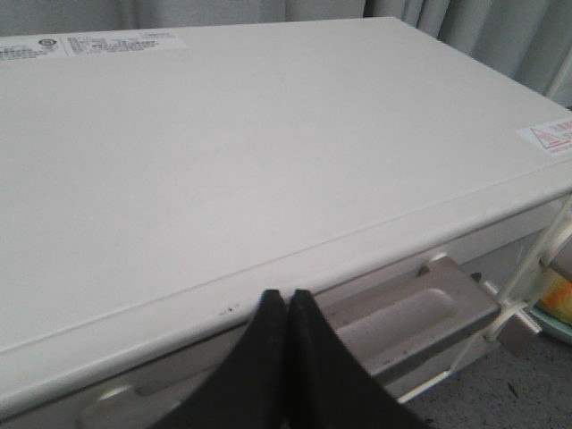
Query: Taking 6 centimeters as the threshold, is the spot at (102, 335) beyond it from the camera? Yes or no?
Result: Yes
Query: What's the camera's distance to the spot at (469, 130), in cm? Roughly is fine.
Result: ~22 centimeters
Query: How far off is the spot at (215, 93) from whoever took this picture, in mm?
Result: ~210 millimeters
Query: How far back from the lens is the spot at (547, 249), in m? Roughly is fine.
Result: ~0.23 meters
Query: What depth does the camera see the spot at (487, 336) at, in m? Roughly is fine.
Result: ~0.28 meters
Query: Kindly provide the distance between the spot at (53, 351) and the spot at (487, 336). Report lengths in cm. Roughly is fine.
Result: ~26 centimeters
